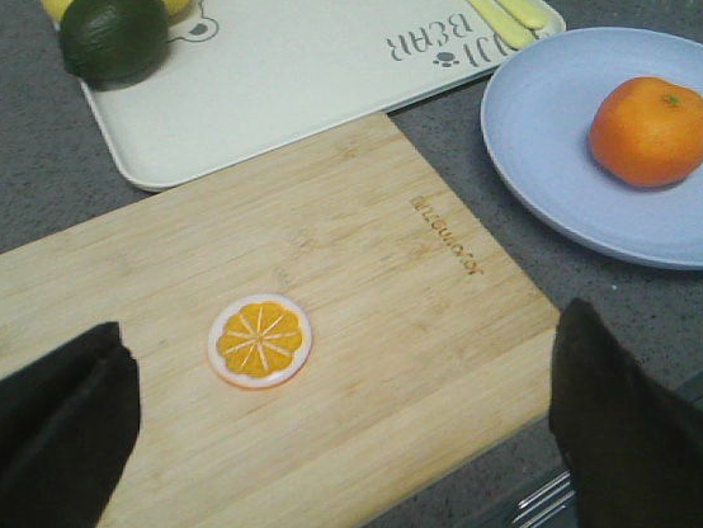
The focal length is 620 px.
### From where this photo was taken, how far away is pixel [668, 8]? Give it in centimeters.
Its depth is about 53.5 centimeters.

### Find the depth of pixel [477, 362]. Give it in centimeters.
Depth: 33.9 centimeters.

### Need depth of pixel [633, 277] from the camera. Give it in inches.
About 15.1 inches.

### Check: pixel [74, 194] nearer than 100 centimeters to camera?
Yes

